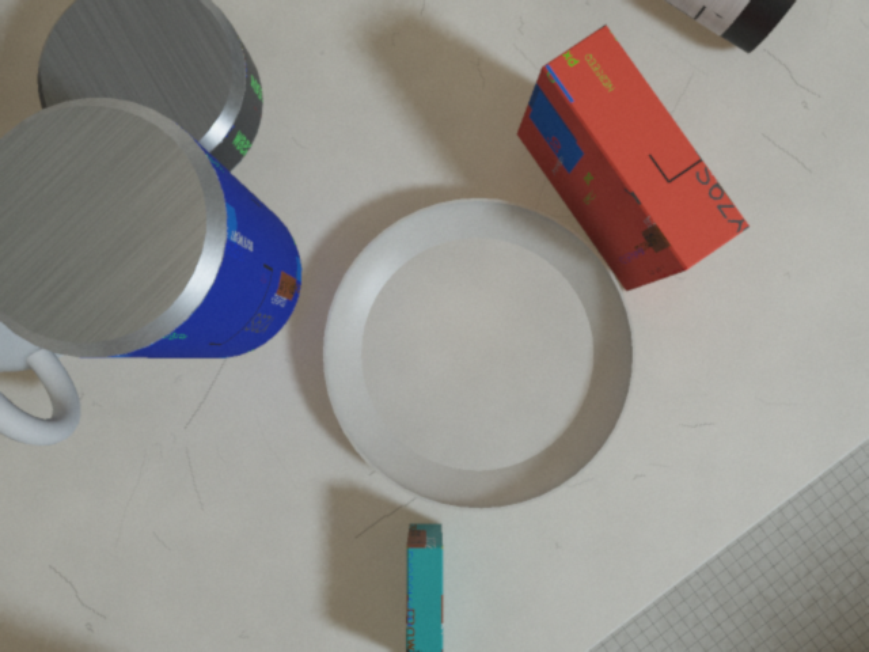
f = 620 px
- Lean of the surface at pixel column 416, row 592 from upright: 89°
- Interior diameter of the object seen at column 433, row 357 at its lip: 5.1 inches
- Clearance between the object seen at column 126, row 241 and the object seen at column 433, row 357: 0.7 inches
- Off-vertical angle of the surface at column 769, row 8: 42°
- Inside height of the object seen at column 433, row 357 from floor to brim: 0.5 inches
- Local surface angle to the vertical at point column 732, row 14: 18°
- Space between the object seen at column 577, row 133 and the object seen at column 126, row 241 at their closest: 4.4 inches
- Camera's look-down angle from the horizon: 87°
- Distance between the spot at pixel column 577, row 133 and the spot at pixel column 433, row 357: 4.4 inches
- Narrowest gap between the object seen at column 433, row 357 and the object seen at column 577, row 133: 0.2 inches
